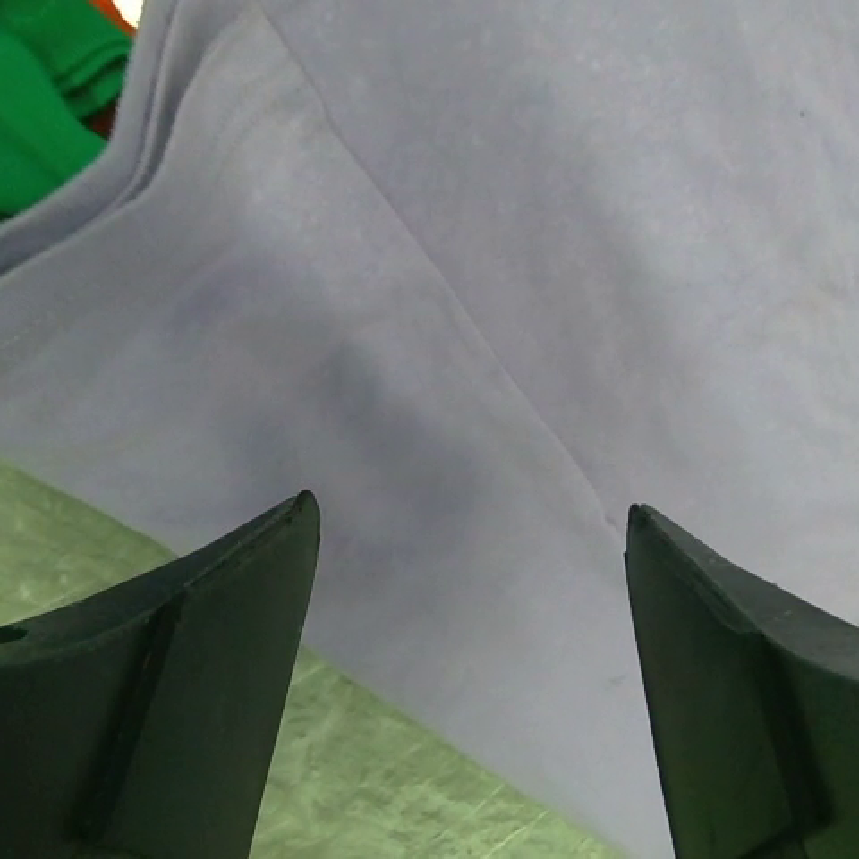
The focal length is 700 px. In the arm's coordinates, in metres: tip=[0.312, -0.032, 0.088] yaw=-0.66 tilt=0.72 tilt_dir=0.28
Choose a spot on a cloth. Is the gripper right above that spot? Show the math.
Cloth: at (487, 272)
Where the gripper would land: (365, 420)
Gap right in the picture ≈ 0.040 m
Gap up in the picture ≈ 0.043 m
Picture right, in the arm's axes = (cos(yaw), sin(yaw)) = (cos(-0.66), sin(-0.66)) = (0.790, -0.613)
Picture up, in the arm's axes = (-sin(yaw), cos(yaw)) = (0.613, 0.790)
Move = gap right × picture right + gap up × picture up = 0.040 × (0.790, -0.613) + 0.043 × (0.613, 0.790) = (0.058, 0.009) m
New position = tip + move = (0.312, -0.032) + (0.058, 0.009) = (0.370, -0.023) m
Length of the move = √(0.058² + 0.009²) = 0.059 m
Lined up (within 0.02 m)? 0.059 ≥ 0.02, so no
